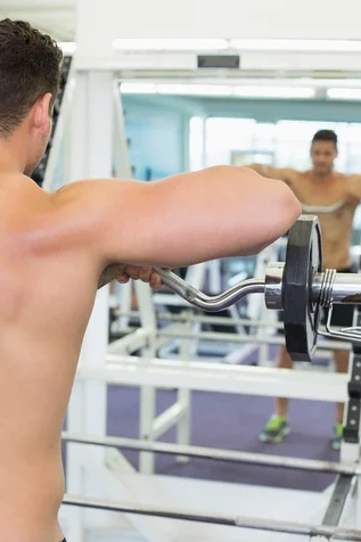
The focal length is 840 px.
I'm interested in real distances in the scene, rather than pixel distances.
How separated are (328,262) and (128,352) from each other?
4.52ft

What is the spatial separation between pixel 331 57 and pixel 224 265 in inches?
239

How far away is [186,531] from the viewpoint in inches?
129

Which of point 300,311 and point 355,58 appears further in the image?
point 355,58

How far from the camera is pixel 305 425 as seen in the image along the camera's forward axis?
552 cm

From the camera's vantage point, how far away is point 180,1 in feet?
10.1

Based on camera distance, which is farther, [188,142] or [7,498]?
[188,142]

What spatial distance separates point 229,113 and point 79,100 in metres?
7.18

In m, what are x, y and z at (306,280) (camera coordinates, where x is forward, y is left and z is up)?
(1.16, -0.18, -0.01)

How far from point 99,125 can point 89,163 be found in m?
0.15

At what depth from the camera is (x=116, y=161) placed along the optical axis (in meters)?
3.55

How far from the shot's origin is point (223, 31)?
306cm

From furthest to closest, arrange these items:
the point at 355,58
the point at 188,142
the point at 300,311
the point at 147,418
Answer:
the point at 188,142
the point at 147,418
the point at 355,58
the point at 300,311

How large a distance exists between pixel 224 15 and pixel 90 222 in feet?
6.76

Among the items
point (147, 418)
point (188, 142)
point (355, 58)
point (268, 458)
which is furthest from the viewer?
point (188, 142)

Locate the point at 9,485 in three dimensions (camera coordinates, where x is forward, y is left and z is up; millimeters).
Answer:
(1264, 260, -327)

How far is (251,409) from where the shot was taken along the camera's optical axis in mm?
5895

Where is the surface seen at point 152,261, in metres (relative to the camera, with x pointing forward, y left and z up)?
(1.21, 0.04, 0.01)

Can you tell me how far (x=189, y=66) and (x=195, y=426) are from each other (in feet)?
9.61

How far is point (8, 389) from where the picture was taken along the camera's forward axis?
1.24 m

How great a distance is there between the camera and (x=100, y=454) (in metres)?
3.37

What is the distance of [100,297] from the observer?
3.31 m

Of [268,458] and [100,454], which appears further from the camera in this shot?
[100,454]
